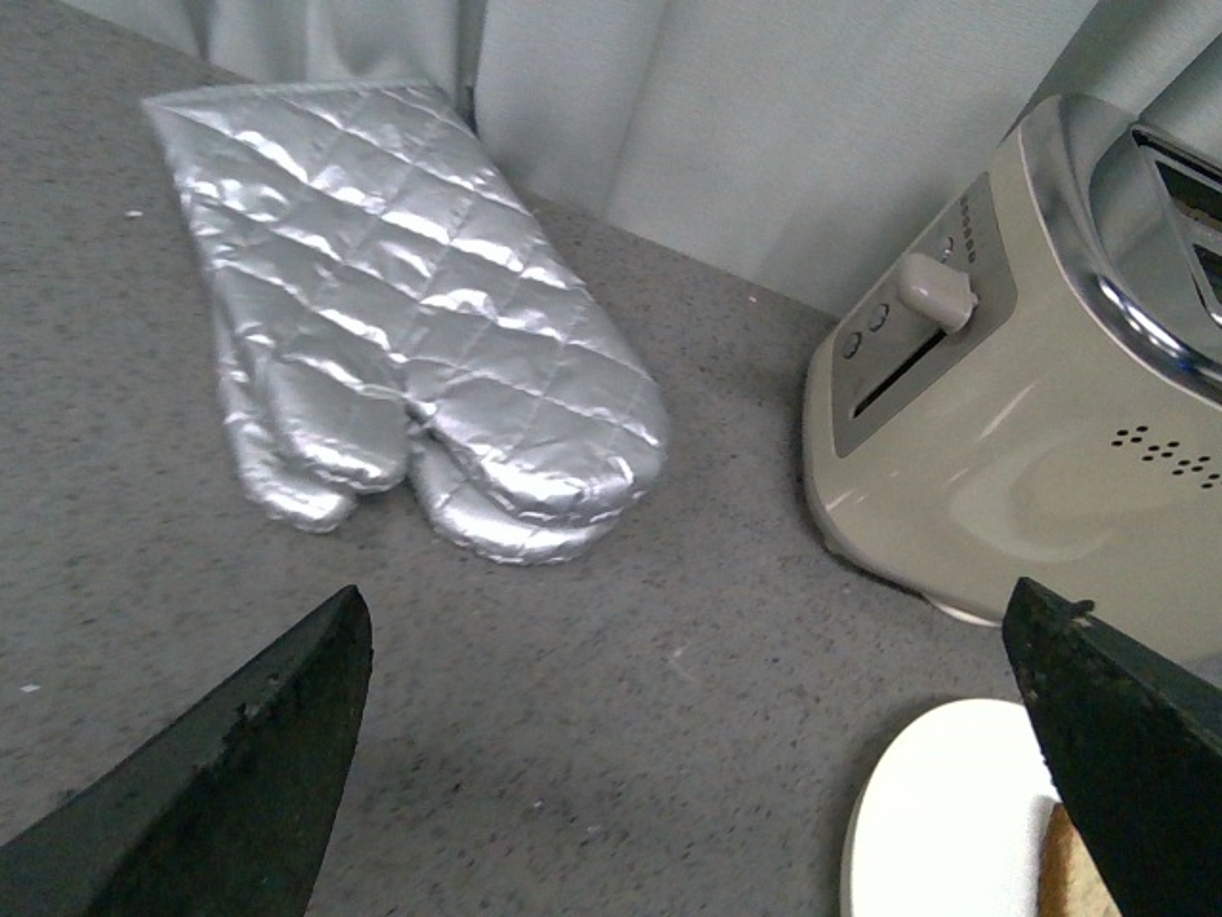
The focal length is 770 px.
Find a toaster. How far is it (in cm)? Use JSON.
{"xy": [1012, 415], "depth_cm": 27.5}
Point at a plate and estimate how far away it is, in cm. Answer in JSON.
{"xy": [944, 841], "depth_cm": 30.9}
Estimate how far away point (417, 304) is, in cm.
33.9
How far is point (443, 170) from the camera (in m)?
0.379
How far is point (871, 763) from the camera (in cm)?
33.0
